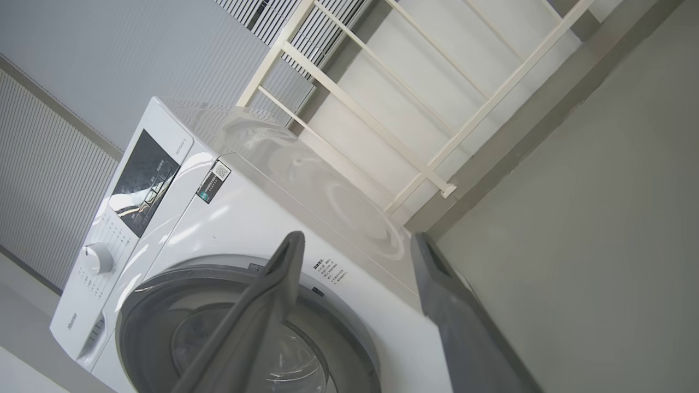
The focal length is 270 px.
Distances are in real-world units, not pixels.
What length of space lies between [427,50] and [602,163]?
705 millimetres

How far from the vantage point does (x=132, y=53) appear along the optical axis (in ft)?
3.58

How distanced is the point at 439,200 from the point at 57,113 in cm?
177.7

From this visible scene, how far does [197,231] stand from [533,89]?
135.5 centimetres

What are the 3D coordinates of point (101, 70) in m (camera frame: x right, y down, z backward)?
(-1.054, -0.540, -1.119)

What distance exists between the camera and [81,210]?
4.319 feet

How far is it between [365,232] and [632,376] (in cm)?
47.2

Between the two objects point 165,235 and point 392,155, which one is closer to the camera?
point 165,235

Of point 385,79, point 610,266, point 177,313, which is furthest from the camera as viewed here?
point 385,79

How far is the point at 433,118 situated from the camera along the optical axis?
113.7 cm

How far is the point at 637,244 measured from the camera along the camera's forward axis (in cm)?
49.7

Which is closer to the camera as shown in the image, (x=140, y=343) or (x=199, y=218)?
(x=199, y=218)

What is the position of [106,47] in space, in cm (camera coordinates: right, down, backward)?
(-100.9, -62.4, -108.9)

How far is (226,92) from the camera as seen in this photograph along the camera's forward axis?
44.08 inches

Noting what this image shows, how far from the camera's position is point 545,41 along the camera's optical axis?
99.4 centimetres

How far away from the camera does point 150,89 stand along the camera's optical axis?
113.1 cm

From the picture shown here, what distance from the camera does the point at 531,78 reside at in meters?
1.12

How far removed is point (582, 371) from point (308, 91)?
44.42 inches

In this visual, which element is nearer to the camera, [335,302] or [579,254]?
[335,302]

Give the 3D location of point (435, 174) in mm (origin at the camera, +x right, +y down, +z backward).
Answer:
(379, -89, -1157)

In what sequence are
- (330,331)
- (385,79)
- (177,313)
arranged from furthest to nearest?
(385,79) → (177,313) → (330,331)

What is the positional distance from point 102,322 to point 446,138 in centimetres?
120.0

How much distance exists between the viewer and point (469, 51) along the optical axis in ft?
3.42
